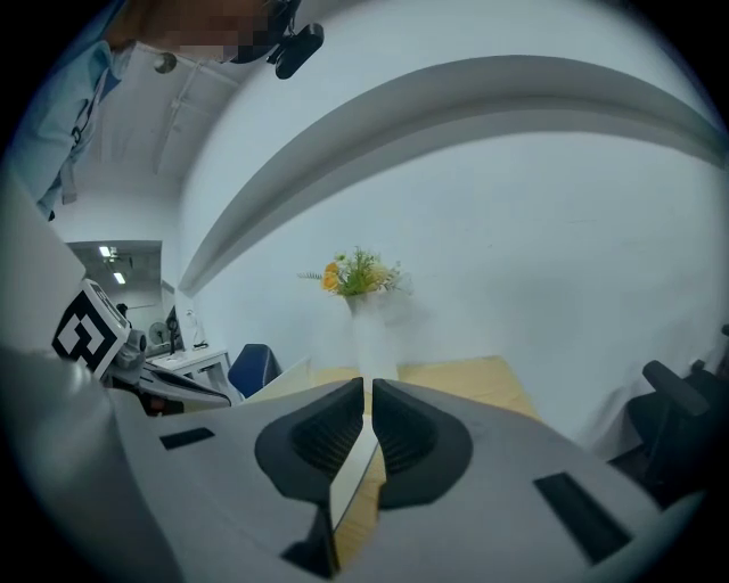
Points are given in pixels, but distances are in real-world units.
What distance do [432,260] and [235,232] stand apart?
1.156m

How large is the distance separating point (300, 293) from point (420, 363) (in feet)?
1.726

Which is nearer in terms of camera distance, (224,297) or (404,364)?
(404,364)

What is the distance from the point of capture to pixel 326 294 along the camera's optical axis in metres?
0.626

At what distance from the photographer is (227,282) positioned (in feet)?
3.326

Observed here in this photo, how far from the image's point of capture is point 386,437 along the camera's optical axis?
8.3 centimetres

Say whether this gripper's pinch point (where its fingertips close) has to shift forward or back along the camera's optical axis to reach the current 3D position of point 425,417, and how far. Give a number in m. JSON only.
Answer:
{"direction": "back", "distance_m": 0.046}

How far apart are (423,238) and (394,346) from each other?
13.11 inches

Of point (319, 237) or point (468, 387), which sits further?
point (319, 237)

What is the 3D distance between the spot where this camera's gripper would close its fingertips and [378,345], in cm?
29.1

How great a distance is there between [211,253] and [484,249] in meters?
1.665

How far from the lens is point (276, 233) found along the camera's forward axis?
736 millimetres

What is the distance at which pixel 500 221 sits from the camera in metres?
0.359

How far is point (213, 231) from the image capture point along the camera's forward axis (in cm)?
81.5

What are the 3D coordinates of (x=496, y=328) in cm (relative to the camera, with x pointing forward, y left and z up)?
(38.4, -34.2, -9.5)

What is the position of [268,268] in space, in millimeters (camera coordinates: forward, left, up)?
(777, 477, 118)

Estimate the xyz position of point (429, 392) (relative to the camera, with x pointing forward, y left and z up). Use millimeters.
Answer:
(81, -34, -53)

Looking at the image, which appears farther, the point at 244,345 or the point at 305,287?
the point at 244,345

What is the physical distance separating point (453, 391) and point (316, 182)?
822 millimetres

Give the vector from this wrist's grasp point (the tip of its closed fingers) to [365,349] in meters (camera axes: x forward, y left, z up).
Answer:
(0.287, -0.006, -0.081)

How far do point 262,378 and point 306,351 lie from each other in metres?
0.319

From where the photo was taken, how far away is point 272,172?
0.562m

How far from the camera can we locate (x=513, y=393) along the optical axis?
0.247m

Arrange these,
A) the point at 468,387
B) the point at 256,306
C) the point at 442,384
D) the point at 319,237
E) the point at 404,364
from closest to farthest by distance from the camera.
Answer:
1. the point at 468,387
2. the point at 442,384
3. the point at 404,364
4. the point at 319,237
5. the point at 256,306

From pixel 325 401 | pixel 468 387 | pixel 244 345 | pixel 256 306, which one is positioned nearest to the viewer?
pixel 325 401

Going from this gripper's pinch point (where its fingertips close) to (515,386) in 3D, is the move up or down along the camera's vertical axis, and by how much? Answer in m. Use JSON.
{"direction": "down", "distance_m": 0.141}

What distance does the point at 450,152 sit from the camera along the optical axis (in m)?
0.392
